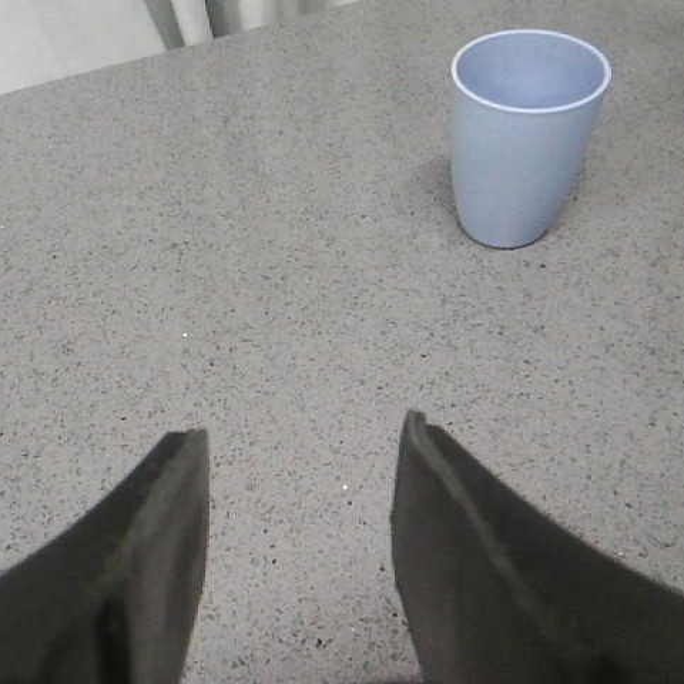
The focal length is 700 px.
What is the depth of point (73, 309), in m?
0.428
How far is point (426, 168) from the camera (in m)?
0.482
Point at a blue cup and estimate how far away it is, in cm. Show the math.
Position in the image: (530, 86)
Opposite edges: (528, 243), (532, 31)
Size in pixels = √((532 − 528)² + (243 − 31)²) = 212 px
Actual size ≈ 11.7 cm
Distance from the camera = focal length × actual size / size in pixels = 700 × 11.7 / 212 = 38.6 cm
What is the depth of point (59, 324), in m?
0.421
